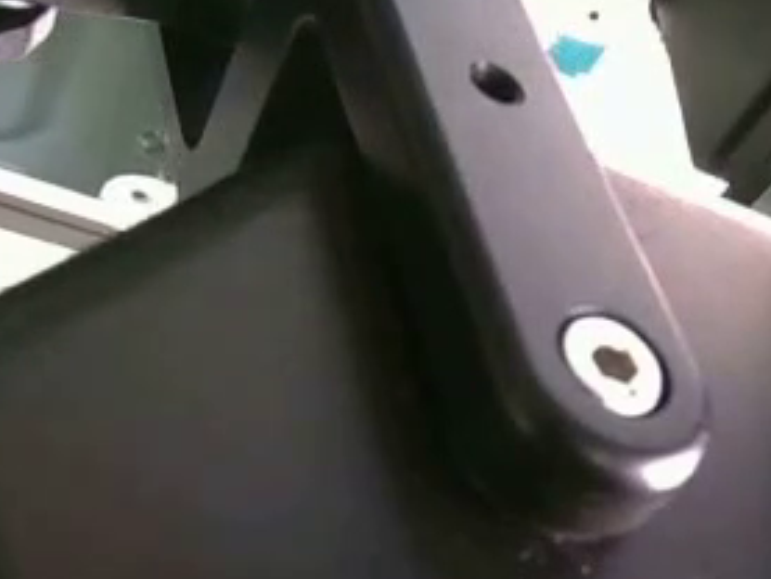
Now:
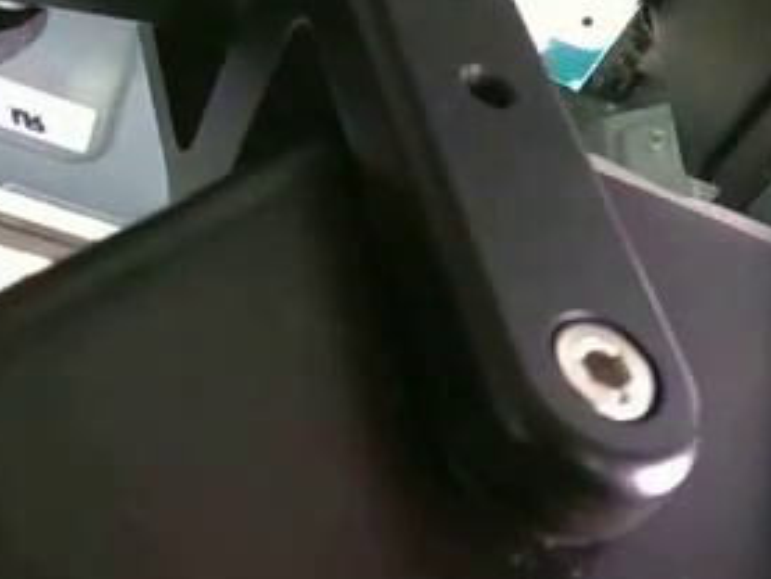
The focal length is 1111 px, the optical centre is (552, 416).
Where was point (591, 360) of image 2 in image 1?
moved
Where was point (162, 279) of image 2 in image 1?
on the gripper
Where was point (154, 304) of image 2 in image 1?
on the gripper
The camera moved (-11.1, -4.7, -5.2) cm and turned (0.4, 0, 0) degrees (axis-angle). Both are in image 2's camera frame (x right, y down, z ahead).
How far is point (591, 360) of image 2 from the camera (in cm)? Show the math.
In image 1: it moved, so can't triangulate
Estimated depth ~ 7.5 cm
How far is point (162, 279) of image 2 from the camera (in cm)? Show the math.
In image 1: it moves with the camera, so can't triangulate
Estimated depth ~ 7.2 cm
